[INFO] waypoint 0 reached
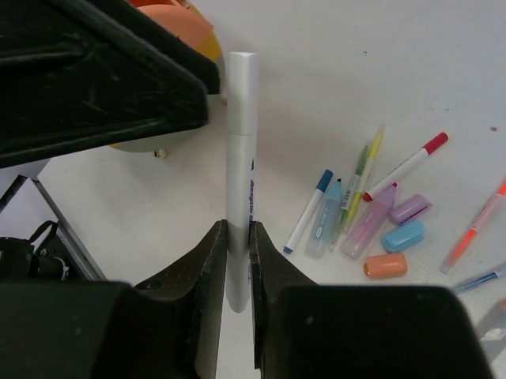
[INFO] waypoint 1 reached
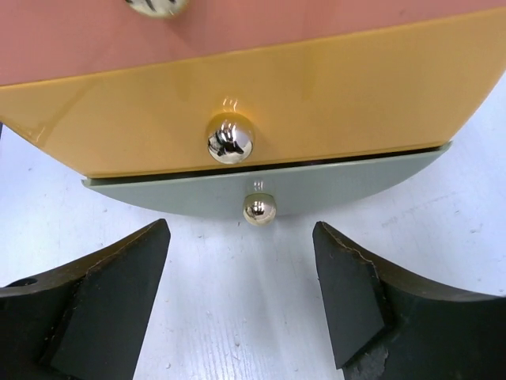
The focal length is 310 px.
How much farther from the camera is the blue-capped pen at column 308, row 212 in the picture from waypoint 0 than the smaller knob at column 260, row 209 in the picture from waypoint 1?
22.9 cm
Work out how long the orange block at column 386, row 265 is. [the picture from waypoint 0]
4.4 cm
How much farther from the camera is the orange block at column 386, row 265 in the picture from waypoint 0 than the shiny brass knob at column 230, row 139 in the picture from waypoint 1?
21.9 cm
